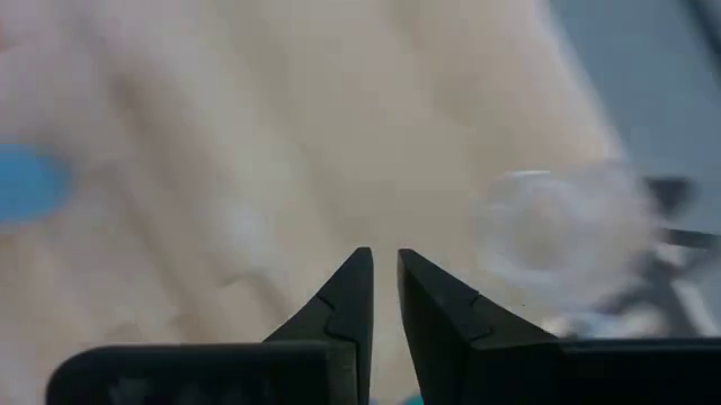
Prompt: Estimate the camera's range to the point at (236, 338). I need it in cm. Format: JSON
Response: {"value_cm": 34.9}

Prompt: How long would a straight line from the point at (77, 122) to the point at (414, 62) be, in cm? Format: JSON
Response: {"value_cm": 31.5}

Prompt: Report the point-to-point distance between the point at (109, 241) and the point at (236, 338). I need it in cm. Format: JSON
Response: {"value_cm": 14.7}

